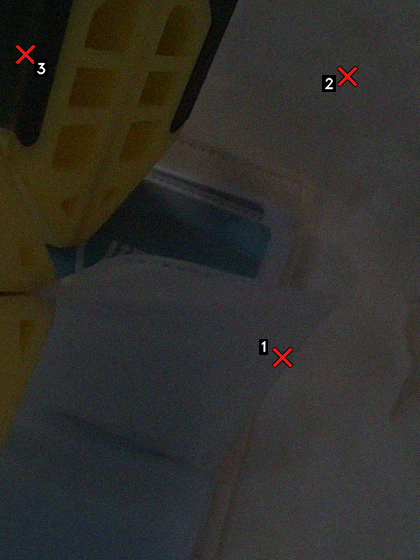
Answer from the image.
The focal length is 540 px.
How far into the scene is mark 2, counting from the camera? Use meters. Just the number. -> 0.192
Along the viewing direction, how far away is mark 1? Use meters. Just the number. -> 0.132
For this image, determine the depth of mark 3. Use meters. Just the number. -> 0.081
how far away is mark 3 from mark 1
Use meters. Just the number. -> 0.086
